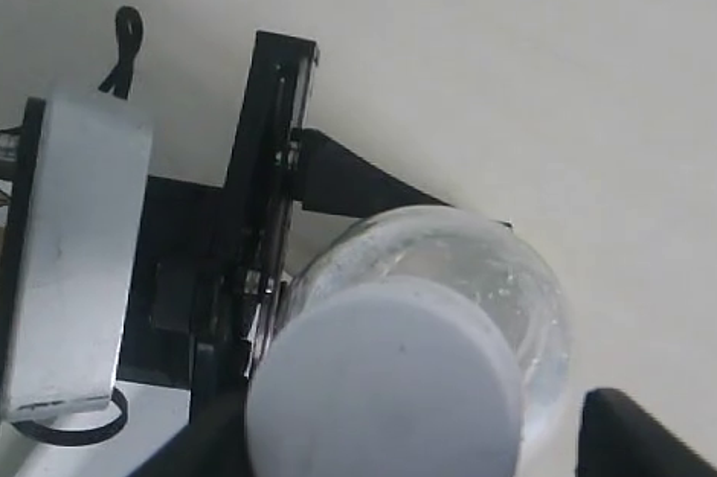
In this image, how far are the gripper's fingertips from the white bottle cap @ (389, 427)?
2.0 centimeters
